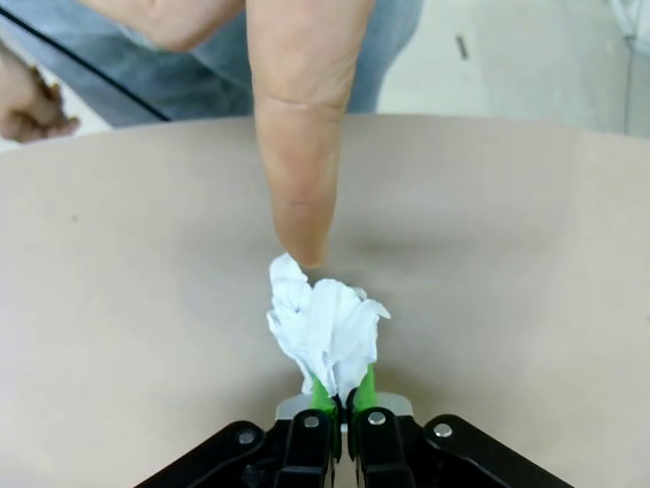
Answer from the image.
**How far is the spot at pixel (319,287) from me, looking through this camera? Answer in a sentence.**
Relative to the camera, the spot at pixel (319,287) sits at a depth of 14.1 cm.

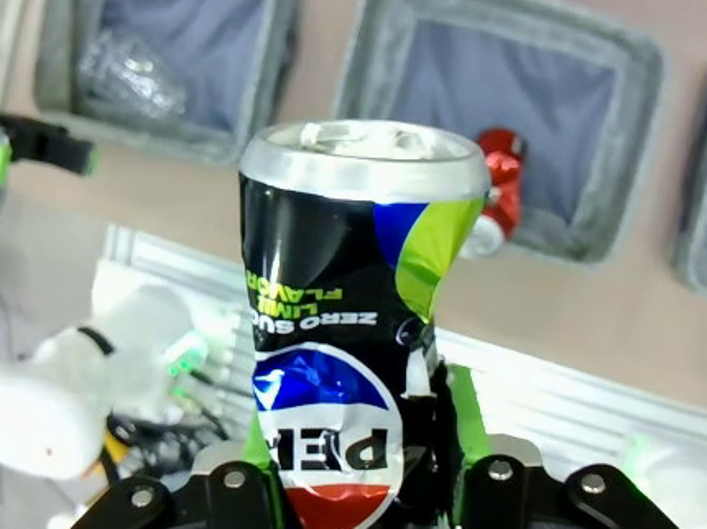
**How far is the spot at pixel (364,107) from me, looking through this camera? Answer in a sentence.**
Relative to the camera, the spot at pixel (364,107) sits at a depth of 59.4 cm.

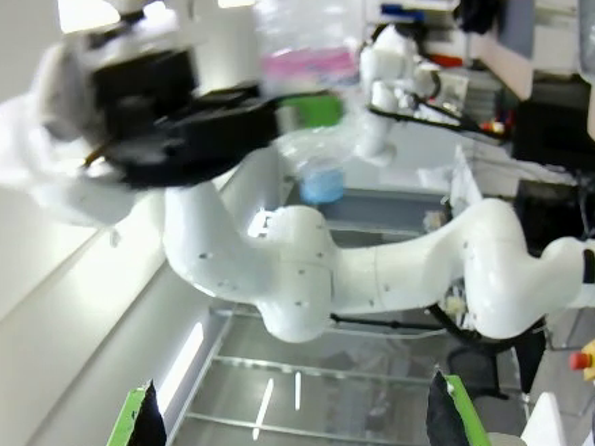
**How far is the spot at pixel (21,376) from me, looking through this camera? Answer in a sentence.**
Relative to the camera, the spot at pixel (21,376) sits at a depth of 169.2 cm.

